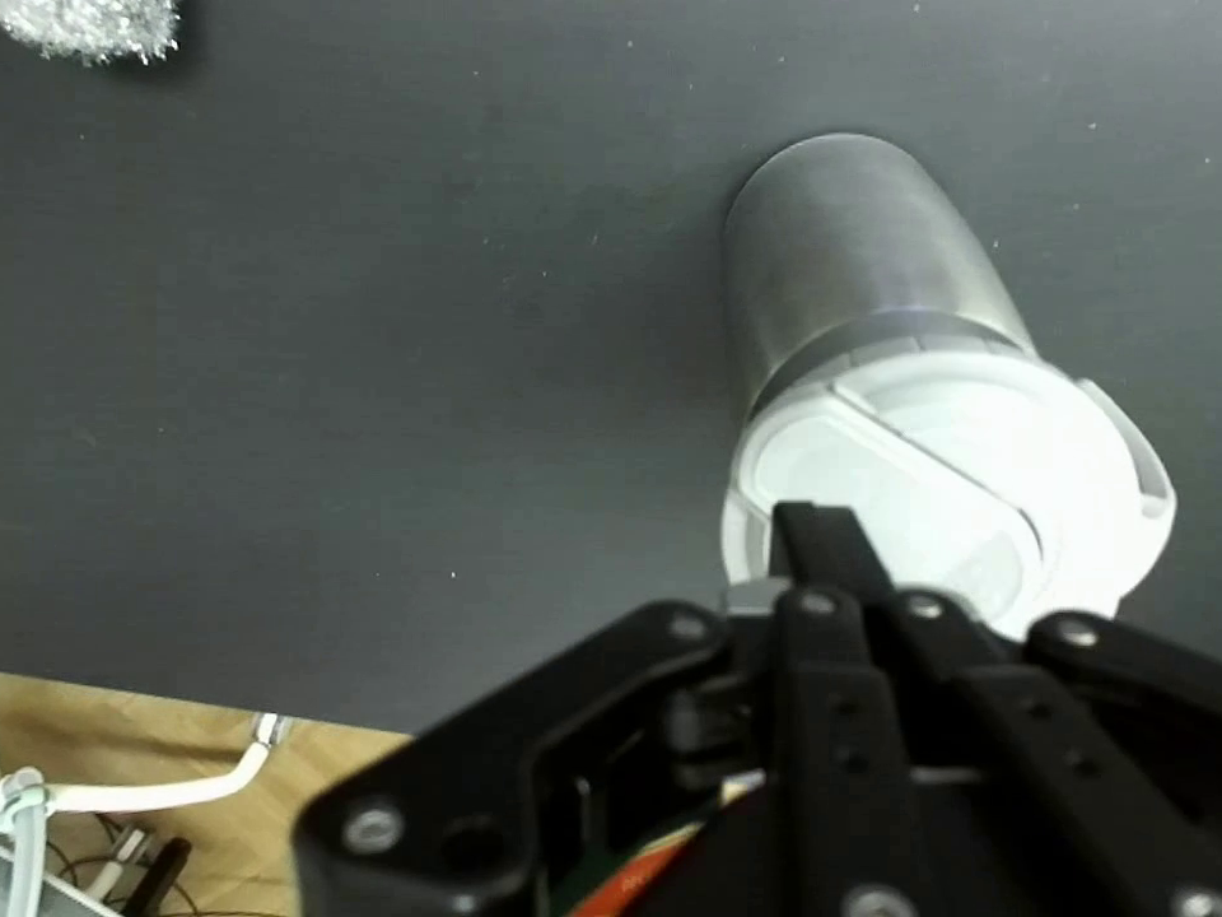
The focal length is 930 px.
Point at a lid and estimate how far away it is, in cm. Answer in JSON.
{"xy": [993, 469], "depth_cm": 18.7}
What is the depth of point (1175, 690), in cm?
10.8
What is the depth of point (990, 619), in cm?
19.9
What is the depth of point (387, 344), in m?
0.456
